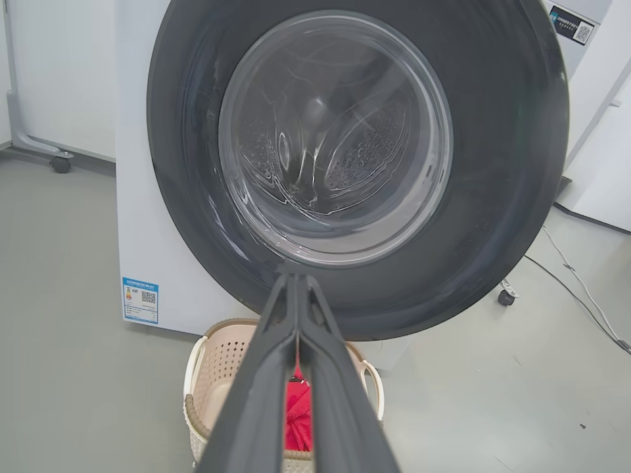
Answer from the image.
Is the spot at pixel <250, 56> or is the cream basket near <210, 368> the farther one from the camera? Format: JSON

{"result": "cream basket near <210, 368>"}

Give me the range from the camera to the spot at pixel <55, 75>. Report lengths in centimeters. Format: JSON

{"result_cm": 89.5}

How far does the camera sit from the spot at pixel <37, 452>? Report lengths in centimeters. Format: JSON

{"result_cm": 38.8}

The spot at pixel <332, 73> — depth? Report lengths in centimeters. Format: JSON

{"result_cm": 43.6}

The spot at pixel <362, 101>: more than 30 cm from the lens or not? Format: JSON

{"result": true}

